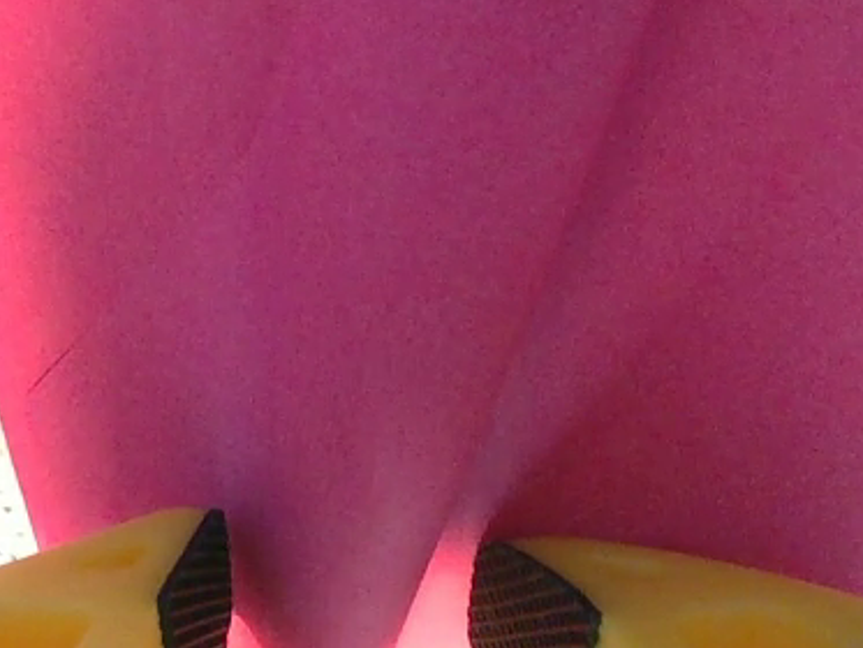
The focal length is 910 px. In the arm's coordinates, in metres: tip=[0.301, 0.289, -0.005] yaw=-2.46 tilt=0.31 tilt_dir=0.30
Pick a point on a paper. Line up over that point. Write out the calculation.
Paper: pixel (482, 116)
Spot straight below the gripper: (377, 554)
Gap right in the image ≈ 0.010 m
Gap up in the image ≈ 0.047 m
Image right, in the arm's axes = (cos(yaw), sin(yaw)) = (cos(-2.46), sin(-2.46)) = (-0.777, -0.630)
Image up, in the arm's axes = (-sin(yaw), cos(yaw)) = (0.630, -0.777)
Move = gap right · image right + gap up · image up = 0.010 · (-0.777, -0.630) + 0.047 · (0.630, -0.777) = (0.022, -0.043) m
Goal = tip + move = (0.301, 0.289) + (0.022, -0.043) = (0.323, 0.246) m
Length of the move = √(0.022² + (-0.043)²) = 0.048 m
Lined up before moving (within 0.02 m)? 0.048 ≥ 0.02, so no
